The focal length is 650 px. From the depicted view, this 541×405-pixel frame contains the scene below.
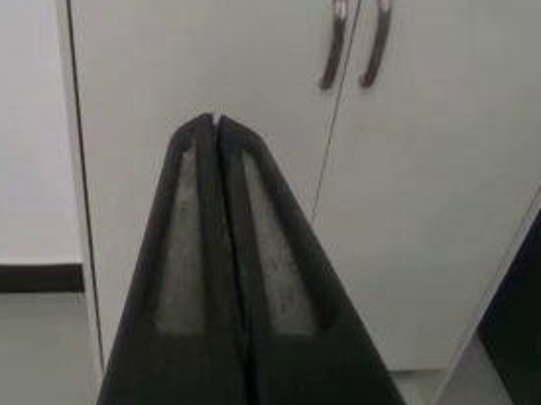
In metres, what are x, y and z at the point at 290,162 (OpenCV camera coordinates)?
(0.017, -0.040, 0.641)

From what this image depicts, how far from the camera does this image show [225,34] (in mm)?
528

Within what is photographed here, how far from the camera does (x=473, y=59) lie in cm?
60.1

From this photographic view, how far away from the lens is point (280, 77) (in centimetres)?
57.0

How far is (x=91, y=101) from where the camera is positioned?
1.772 feet

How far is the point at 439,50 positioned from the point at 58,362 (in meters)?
0.758

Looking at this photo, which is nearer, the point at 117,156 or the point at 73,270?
the point at 117,156

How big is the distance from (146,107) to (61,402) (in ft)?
1.993

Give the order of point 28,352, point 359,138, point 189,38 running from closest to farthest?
1. point 189,38
2. point 359,138
3. point 28,352

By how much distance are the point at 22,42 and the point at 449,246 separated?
0.576 metres

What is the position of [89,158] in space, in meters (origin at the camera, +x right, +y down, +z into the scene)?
(-0.167, -0.041, 0.580)

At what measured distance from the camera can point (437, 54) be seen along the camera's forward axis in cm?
58.9

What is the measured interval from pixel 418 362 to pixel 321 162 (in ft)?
1.402

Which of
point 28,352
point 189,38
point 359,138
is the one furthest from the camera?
point 28,352

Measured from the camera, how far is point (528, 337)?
1025 millimetres

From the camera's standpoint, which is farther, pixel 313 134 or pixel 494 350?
pixel 494 350

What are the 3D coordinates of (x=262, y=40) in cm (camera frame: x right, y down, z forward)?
(-0.7, -13.6, 54.0)

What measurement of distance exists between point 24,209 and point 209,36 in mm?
580

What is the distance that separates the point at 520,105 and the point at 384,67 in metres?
0.148

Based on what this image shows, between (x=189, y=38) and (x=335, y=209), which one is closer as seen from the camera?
(x=189, y=38)

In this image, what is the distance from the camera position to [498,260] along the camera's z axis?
80.6 cm

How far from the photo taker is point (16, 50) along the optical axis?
788 millimetres

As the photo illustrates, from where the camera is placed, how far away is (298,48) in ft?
1.815
